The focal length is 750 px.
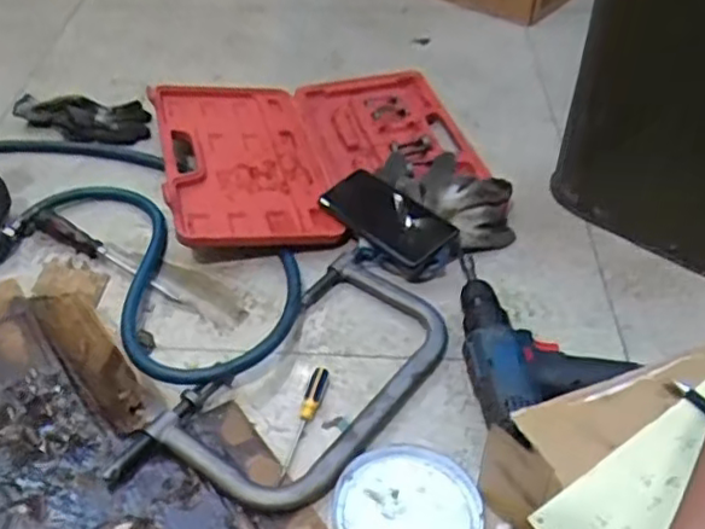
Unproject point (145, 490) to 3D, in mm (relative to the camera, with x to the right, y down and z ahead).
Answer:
(-179, 196, 637)

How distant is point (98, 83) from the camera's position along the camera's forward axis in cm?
111.9

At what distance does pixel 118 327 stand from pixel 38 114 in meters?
0.428

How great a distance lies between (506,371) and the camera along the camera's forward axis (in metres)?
0.686

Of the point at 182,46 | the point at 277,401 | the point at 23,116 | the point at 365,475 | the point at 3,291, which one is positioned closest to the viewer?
the point at 365,475

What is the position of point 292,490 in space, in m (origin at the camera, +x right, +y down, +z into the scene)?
(-0.051, 0.191, 0.627)

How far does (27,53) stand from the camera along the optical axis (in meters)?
1.192

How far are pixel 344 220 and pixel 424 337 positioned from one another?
17.1 cm

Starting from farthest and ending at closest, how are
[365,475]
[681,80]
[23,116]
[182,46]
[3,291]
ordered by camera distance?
[182,46]
[23,116]
[681,80]
[3,291]
[365,475]

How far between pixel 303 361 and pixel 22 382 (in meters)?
0.278

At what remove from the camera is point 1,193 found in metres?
0.868

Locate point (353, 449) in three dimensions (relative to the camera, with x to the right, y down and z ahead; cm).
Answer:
(0.0, 16.3, 65.7)

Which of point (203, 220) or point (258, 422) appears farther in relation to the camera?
point (203, 220)

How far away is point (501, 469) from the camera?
588 mm

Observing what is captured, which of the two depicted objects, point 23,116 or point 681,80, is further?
point 23,116

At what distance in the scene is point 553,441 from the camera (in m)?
0.557

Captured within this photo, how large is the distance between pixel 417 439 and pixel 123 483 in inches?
10.35

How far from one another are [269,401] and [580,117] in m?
0.546

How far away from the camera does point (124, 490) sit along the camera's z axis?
63.9cm

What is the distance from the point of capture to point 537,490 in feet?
1.818

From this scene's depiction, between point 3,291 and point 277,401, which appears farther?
point 3,291

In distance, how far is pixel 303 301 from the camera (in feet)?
2.623

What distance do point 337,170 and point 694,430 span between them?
1.698 feet
